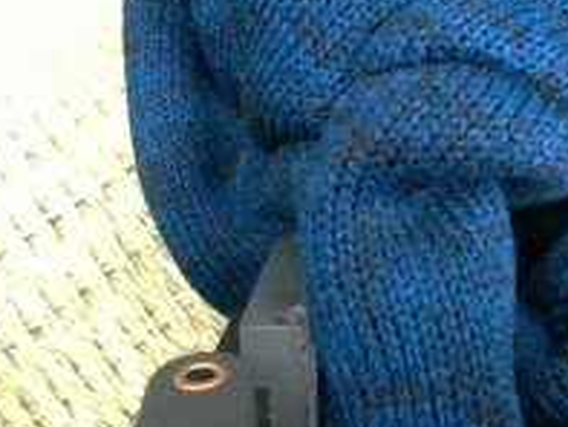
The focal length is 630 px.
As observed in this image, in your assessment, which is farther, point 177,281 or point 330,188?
point 177,281

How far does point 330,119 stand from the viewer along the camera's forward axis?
8.1 cm

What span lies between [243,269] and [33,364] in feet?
0.493

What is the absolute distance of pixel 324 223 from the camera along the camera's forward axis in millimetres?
73

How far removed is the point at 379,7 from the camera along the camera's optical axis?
0.256 ft

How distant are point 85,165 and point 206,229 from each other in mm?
137

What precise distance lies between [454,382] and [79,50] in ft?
0.694

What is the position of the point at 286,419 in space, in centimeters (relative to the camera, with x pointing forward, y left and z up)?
(7.5, -0.1, -2.5)

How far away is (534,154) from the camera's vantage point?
68 millimetres

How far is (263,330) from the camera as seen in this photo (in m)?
0.075

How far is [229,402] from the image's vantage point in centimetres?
6.7

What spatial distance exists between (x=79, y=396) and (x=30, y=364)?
0.066 feet

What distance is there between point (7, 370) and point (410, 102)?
0.205 meters

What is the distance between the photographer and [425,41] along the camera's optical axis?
0.072m

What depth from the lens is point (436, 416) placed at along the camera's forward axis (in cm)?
6.7

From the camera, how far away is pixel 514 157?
6.8cm

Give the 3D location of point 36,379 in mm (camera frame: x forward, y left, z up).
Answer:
(230, 84, -57)

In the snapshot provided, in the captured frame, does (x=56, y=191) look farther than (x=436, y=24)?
Yes

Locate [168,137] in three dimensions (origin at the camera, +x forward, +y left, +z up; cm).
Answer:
(11.8, 2.0, 1.4)

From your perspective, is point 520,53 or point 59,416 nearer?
point 520,53

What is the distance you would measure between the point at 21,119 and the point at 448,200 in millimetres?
205
